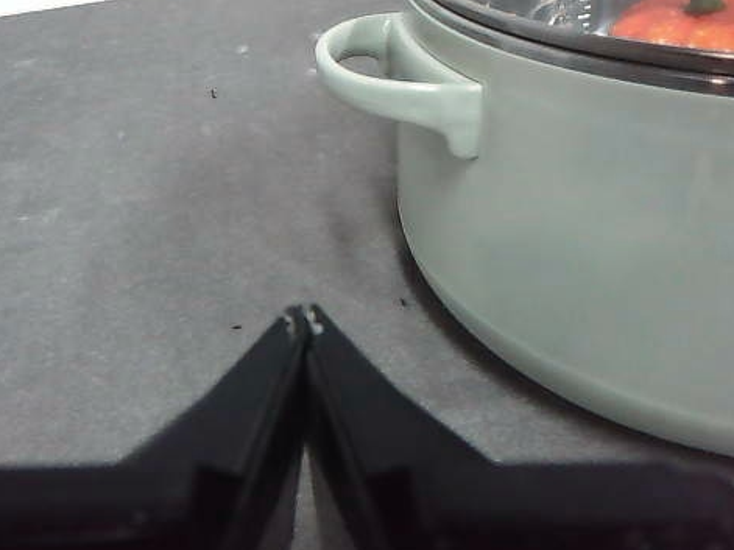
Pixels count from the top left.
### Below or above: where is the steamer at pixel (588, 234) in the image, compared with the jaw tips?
Above

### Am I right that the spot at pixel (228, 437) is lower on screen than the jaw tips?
Yes

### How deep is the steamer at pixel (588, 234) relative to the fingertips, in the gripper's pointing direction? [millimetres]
60 millimetres

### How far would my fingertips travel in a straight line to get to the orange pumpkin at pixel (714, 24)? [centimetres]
21.1 centimetres

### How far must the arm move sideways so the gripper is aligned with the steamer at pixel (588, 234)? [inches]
Right: 3.0 inches

